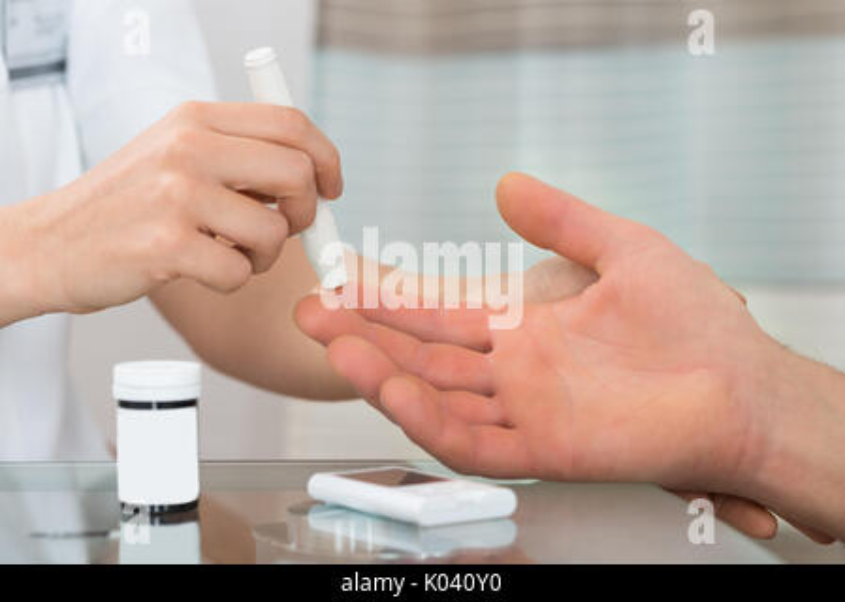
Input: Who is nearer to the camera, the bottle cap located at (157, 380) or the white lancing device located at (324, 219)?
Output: Going with the bottle cap.
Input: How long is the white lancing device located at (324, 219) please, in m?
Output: Approximately 0.107 metres.
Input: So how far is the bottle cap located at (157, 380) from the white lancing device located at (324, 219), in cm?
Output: Around 12.4 centimetres, point to point.
